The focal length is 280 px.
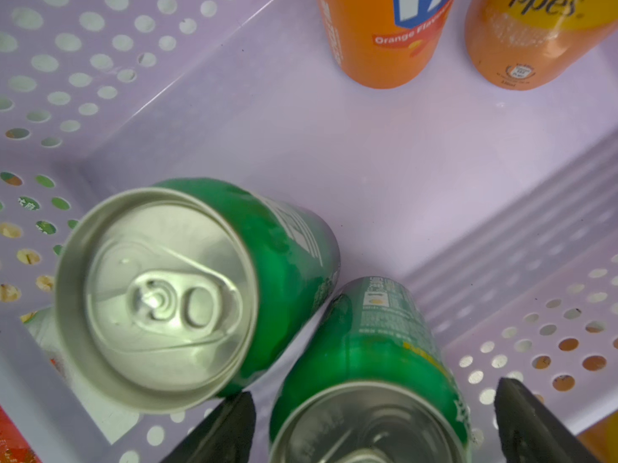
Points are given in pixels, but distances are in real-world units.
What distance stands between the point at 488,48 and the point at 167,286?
0.169 meters

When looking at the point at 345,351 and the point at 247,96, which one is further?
the point at 247,96

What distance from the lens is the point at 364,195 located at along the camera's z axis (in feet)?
0.562

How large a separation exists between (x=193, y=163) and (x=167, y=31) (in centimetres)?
6.4

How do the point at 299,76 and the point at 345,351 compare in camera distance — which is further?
the point at 299,76

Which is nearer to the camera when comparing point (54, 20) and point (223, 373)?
point (223, 373)

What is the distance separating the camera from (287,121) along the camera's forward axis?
0.177 meters

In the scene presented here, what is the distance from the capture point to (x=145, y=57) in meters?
0.171

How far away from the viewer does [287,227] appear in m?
0.096

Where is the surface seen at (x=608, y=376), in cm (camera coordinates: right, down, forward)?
(11.9, 5.5, 9.3)

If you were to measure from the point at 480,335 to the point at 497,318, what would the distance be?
0.015 metres

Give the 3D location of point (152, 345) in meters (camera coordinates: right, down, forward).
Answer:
(-0.040, 0.028, 0.081)

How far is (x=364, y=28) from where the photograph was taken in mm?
111

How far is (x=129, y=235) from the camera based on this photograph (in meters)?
0.081

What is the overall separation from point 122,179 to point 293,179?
0.108m

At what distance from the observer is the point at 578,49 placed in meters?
0.105

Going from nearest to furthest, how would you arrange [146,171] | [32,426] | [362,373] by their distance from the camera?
[362,373]
[32,426]
[146,171]

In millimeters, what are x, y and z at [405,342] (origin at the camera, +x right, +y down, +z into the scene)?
(29, 31, 79)

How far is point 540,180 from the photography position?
150 millimetres

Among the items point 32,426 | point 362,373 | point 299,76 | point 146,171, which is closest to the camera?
point 362,373

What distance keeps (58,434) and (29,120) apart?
0.457 ft

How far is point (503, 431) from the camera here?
0.076 metres

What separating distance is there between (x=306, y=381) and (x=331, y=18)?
0.130 m
